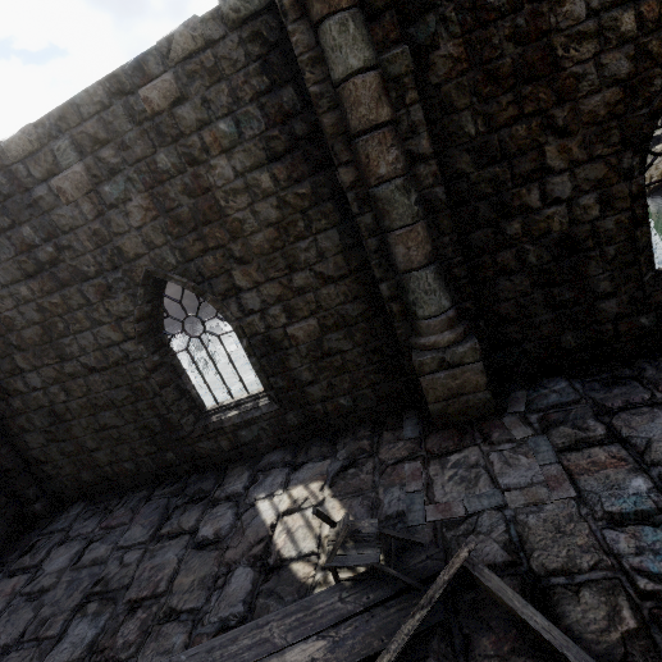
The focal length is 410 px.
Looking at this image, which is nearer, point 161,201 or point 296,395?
point 161,201

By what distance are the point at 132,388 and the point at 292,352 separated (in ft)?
10.9

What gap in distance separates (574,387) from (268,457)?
555 cm

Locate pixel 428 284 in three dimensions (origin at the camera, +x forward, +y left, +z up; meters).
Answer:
(5.99, -1.42, 0.69)

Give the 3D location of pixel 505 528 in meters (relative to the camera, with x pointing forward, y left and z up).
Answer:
(4.91, -2.03, -2.29)

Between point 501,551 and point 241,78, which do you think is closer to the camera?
point 501,551

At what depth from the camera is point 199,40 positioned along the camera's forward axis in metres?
5.36

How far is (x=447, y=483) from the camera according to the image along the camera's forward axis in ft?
19.1

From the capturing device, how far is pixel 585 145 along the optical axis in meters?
5.53

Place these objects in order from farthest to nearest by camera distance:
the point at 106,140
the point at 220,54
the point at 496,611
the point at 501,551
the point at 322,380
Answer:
the point at 322,380, the point at 106,140, the point at 220,54, the point at 501,551, the point at 496,611

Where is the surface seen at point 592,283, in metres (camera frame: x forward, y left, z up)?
(6.28, -3.97, 0.73)

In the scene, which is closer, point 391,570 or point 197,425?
point 391,570

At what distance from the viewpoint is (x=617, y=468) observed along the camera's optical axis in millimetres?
5049

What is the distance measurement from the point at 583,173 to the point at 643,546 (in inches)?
181

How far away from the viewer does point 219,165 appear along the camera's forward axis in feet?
20.0

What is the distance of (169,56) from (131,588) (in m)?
7.93

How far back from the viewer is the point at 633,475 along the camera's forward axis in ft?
16.1

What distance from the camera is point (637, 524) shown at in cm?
441

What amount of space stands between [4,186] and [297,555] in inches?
290

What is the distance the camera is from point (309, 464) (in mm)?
7449

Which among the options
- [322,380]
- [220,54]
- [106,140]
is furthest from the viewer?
[322,380]

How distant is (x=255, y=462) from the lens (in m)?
8.20

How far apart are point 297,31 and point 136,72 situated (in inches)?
95.8
